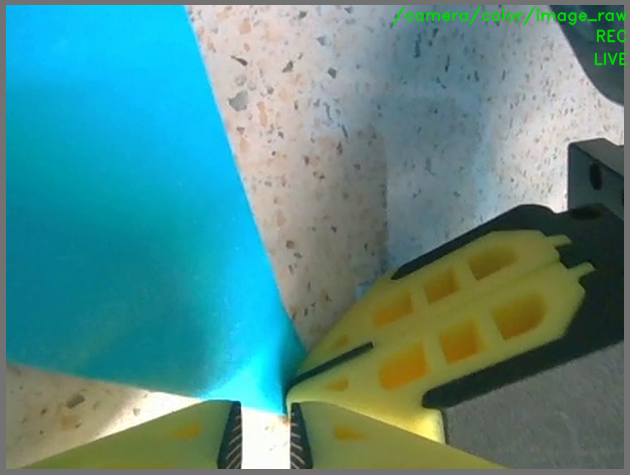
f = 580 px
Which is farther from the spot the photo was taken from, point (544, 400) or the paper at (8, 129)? point (544, 400)
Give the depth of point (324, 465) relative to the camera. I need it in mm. 69 mm
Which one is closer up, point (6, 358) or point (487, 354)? point (6, 358)
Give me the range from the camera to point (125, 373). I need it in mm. 94 mm
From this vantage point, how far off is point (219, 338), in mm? 110 mm
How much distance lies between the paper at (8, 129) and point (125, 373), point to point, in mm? 44 mm
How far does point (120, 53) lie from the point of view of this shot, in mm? 83 mm
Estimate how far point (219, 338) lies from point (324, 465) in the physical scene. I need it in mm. 45 mm
